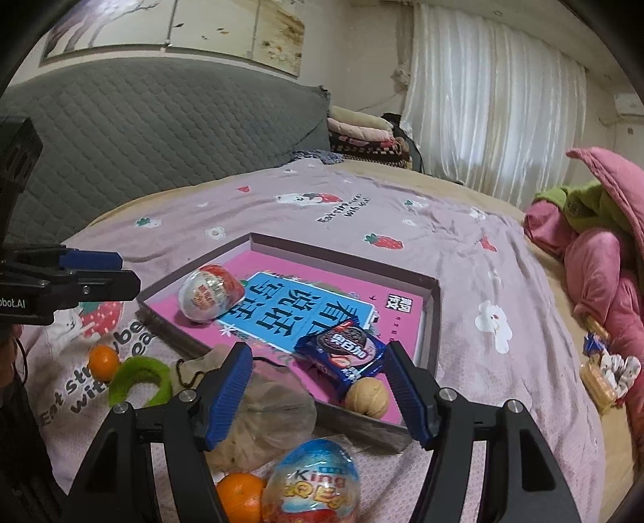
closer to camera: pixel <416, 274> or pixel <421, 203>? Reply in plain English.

Pixel <416, 274> is closer to the camera.

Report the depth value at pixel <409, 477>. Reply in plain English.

The depth is 4.9 in.

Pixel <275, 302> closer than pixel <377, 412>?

nope

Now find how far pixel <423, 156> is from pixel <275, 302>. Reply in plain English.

~103.4 in

